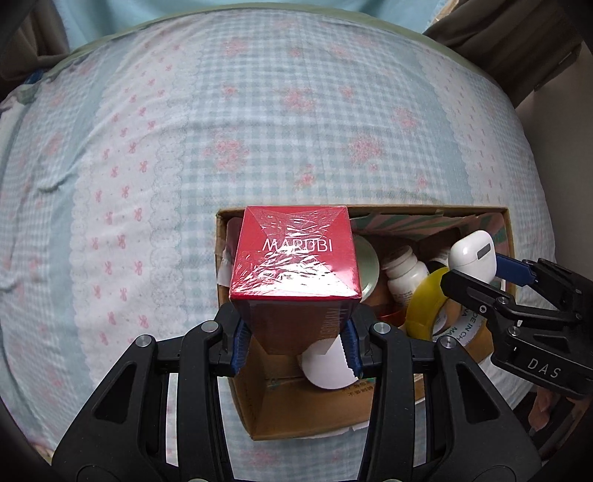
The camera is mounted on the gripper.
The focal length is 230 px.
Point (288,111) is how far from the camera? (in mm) 267 millimetres
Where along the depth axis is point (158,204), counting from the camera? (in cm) 22.2 centimetres
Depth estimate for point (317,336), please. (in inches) 3.8 inches
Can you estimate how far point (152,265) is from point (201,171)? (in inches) 4.7 inches
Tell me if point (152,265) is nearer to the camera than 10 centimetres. no
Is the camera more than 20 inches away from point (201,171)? no
